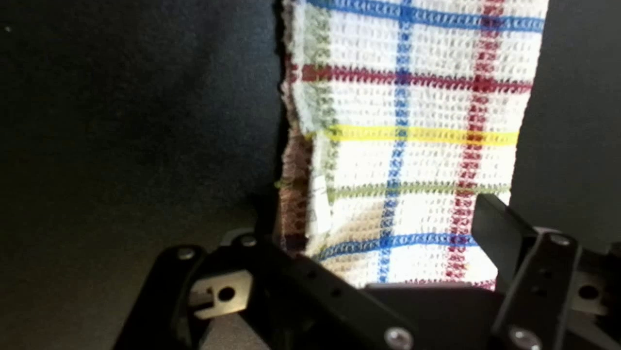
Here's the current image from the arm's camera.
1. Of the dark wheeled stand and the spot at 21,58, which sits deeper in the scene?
No dark wheeled stand visible
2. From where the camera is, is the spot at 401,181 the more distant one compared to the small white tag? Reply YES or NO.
YES
